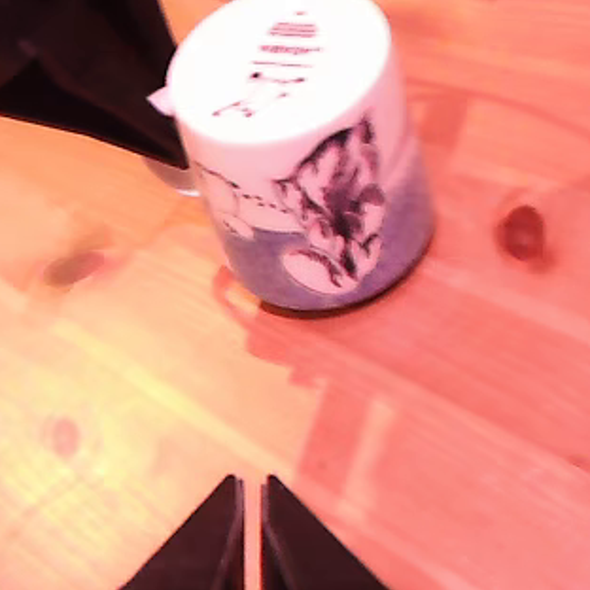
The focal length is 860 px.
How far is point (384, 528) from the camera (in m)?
0.267
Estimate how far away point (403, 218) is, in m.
0.294
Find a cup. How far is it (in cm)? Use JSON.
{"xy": [286, 91], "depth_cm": 25.9}
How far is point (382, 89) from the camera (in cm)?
25.5
